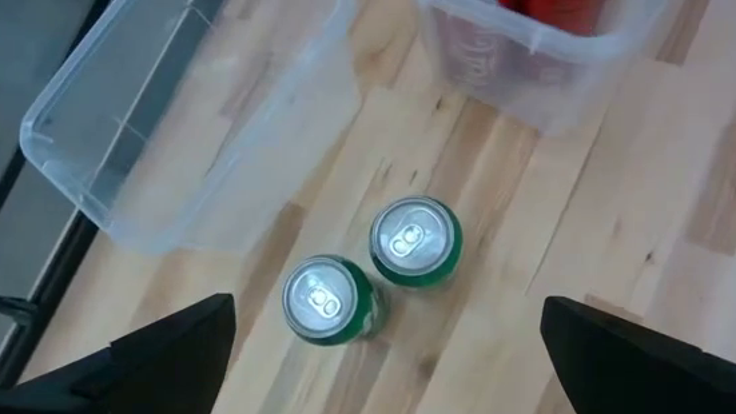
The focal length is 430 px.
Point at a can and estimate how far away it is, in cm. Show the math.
Location: (416, 233)
Endpoints: (370, 241), (462, 241)
Apparent span = 462 − 370 = 92 px
Physical span ≈ 6.2 cm
Distance = focal length × physical span ÷ apparent span = 430 × 6.2 ÷ 92 = 29.0 cm
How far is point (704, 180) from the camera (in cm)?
36.3
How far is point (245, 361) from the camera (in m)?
0.429
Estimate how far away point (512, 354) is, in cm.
37.5
